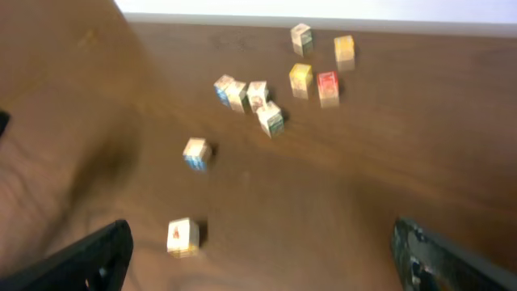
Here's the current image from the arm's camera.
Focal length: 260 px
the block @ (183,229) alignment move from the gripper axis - 9.1 cm left; 16.0 cm down
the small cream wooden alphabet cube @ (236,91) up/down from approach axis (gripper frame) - 3.4 cm down
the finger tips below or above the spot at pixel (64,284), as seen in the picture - Above
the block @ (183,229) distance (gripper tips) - 25.8 cm
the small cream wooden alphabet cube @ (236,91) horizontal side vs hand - Left
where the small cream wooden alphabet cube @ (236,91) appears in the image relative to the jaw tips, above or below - Above
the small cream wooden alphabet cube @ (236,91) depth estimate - 45.2 cm
